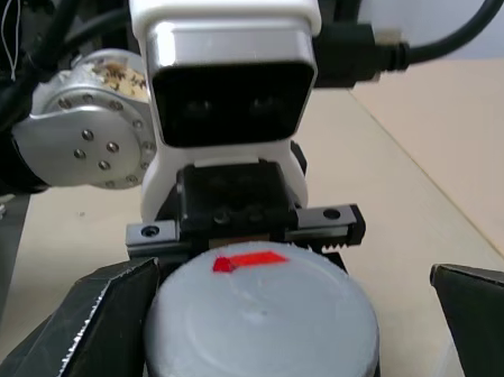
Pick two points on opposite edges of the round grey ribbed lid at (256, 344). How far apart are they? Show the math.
Physical span ≈ 4.5 cm
Edges: (144, 331), (376, 358)
Span in the image = √((376 − 144)² + (358 − 331)²) = 234 px
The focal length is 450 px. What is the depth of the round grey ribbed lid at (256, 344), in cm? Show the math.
Distance = focal length × physical span / span in the image = 450 × 4.5 / 234 = 8.7 cm
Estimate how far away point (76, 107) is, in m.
0.205
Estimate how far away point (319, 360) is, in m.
0.081
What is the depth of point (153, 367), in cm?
8.1
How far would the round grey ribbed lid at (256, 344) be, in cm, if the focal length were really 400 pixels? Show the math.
Distance = focal length × physical span / span in the image = 400 × 4.5 / 234 = 7.7 cm
